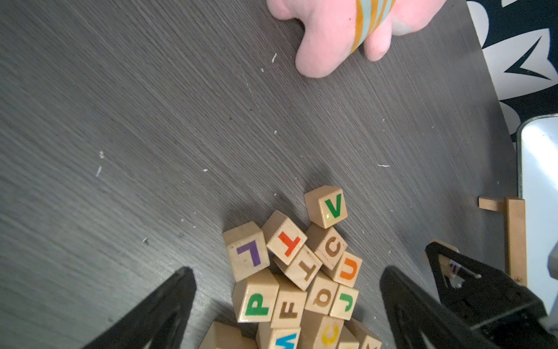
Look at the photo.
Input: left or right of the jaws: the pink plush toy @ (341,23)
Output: right
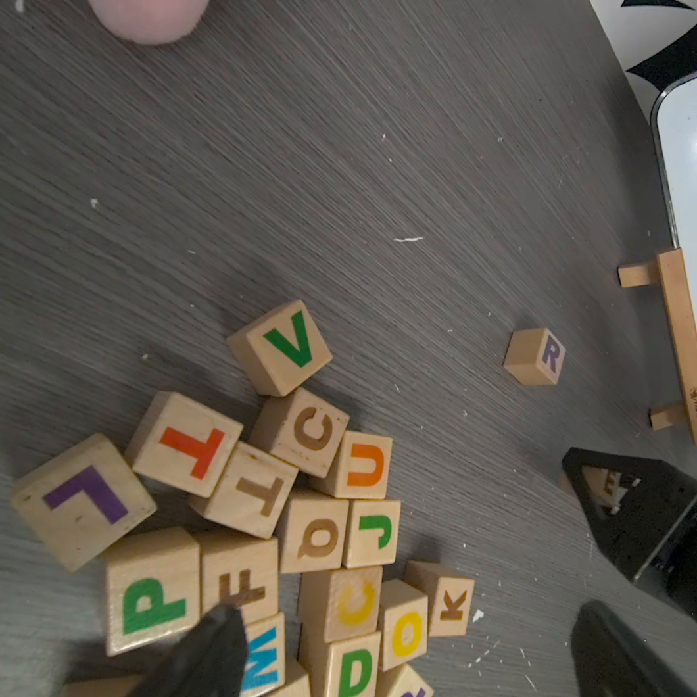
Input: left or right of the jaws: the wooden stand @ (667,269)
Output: right
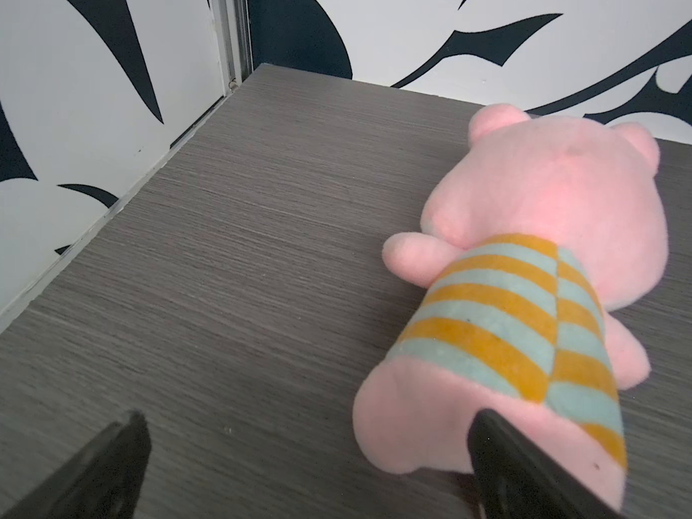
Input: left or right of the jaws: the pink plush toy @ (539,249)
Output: right
